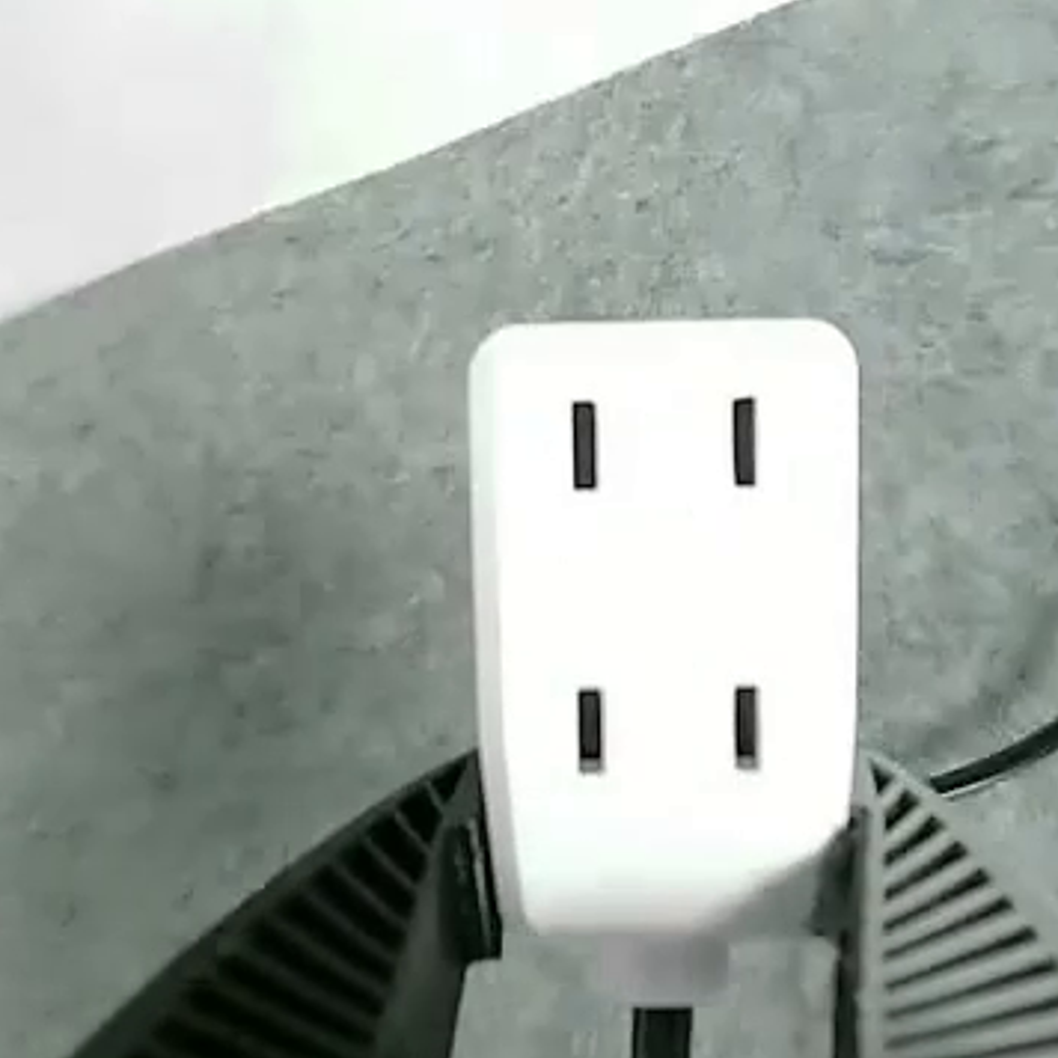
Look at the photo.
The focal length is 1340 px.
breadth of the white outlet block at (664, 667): 32mm
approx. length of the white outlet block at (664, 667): 53mm
